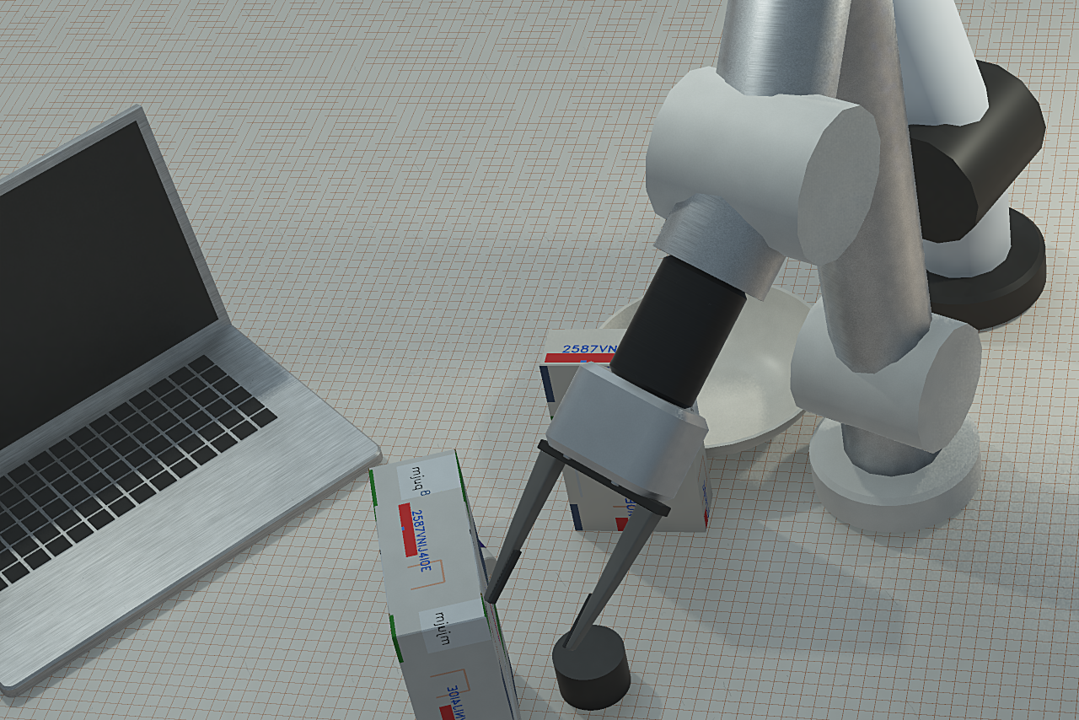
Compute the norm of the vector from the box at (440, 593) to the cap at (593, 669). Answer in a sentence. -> The distance is about 0.21 meters.
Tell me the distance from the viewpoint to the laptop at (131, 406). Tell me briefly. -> 2.05 meters or so.
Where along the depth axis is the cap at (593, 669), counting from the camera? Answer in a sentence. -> I'd say 1.73 meters.
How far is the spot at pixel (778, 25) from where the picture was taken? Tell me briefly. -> Depth: 1.45 meters.
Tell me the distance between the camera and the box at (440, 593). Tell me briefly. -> Maybe 1.55 meters.
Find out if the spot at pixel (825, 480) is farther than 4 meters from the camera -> Nope
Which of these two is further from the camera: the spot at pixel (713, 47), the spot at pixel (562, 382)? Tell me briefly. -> The spot at pixel (713, 47).
